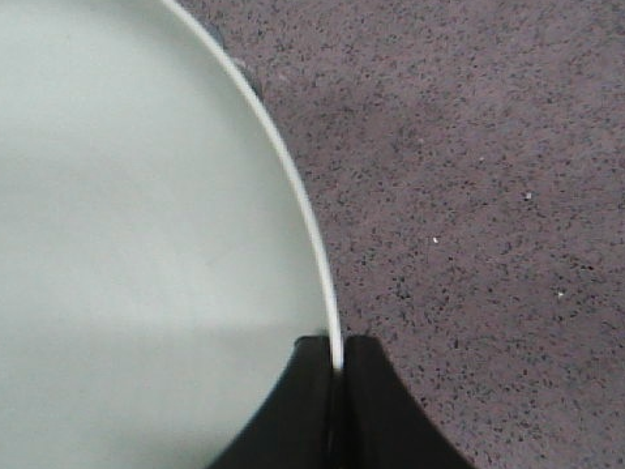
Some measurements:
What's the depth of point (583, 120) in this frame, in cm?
35 cm
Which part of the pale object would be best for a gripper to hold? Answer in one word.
Rim
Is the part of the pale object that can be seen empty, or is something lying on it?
The part in view looks empty.
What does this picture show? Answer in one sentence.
A close view of a pale, smooth object with a curved rim, with dark gripper fingers at its edge and a speckled brownish-purple surface beside it.
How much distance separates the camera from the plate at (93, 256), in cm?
16 cm
